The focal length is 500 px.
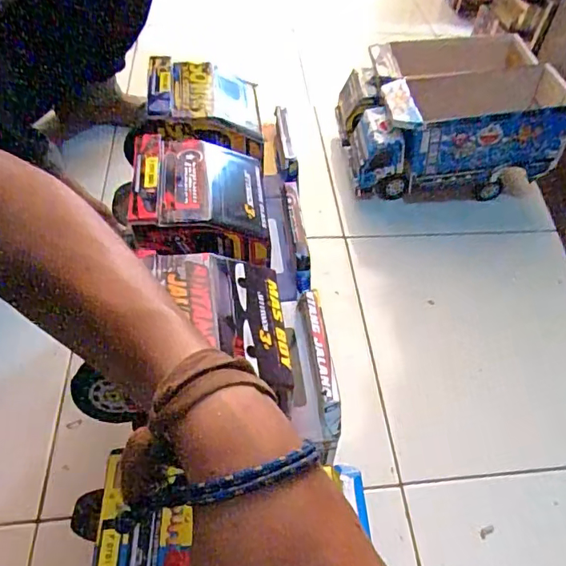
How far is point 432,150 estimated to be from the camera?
76.7 centimetres

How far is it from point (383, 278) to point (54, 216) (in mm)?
720

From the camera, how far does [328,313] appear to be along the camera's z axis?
2.473 feet

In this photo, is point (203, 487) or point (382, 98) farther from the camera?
point (382, 98)

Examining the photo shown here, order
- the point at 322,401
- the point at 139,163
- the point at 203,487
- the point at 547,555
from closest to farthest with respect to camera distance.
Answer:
the point at 203,487 < the point at 322,401 < the point at 139,163 < the point at 547,555

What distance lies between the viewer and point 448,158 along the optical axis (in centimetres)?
78.3

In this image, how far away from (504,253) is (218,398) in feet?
2.507

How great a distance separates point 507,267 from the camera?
32.28 inches

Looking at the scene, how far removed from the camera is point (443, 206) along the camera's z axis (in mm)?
863

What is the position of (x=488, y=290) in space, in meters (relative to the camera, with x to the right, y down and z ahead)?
(0.353, 0.012, 0.838)

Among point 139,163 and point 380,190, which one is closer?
point 139,163

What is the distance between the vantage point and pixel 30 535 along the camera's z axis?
0.536m

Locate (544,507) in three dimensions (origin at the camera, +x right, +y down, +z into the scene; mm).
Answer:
(300, 258, 557)

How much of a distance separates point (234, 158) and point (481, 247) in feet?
1.873

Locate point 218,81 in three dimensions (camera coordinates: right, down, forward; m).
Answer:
(-0.060, -0.188, 0.468)

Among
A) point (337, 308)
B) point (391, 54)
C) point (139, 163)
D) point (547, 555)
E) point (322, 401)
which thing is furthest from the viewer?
point (391, 54)

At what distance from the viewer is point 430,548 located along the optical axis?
53.4 centimetres

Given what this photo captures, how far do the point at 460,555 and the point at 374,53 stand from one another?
0.795 m

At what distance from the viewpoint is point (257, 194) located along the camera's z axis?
1.370 ft

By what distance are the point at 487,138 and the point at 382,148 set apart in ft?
0.530

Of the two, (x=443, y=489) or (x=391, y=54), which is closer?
(x=443, y=489)

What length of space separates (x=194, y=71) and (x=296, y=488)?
418mm

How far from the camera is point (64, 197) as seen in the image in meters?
0.263
